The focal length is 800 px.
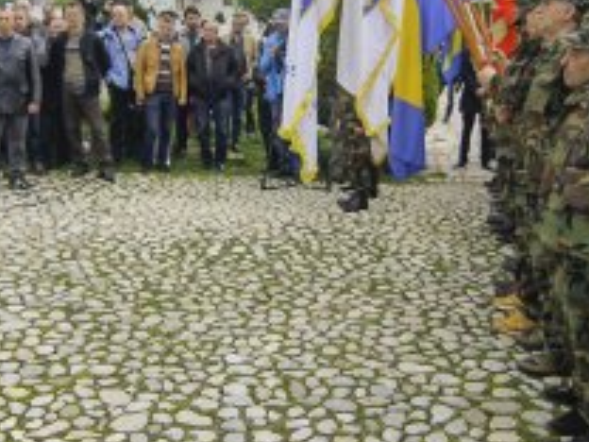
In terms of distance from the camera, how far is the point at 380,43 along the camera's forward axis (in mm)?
5635

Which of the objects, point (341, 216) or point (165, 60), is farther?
point (165, 60)

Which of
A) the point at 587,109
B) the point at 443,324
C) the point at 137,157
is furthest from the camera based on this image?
the point at 137,157

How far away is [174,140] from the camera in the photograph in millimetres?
11494

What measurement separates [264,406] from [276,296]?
164 centimetres

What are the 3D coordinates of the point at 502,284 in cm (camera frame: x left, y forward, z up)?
(-150, 588, -44)

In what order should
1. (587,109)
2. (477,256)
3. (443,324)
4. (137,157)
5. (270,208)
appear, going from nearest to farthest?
(587,109), (443,324), (477,256), (270,208), (137,157)

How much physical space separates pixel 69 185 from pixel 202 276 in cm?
370

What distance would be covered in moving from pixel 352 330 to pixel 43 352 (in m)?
1.88

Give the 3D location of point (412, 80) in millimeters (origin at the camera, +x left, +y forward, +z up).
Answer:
(-907, 6158, 1100)

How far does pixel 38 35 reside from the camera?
31.9 ft

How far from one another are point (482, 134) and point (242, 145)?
11.9 ft

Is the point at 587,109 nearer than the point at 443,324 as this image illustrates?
Yes

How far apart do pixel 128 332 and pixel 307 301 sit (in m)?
1.29

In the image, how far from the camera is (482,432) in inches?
156

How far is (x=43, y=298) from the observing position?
5.50 metres

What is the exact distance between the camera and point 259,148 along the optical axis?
39.0 feet

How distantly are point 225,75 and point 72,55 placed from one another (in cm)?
196

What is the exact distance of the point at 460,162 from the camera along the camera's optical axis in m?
10.8

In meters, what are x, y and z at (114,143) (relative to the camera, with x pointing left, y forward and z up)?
(2.42, 10.57, 1.06)

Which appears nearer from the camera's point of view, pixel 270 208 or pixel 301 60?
pixel 301 60

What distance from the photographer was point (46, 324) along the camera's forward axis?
5.06 metres

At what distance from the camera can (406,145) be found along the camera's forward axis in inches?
260
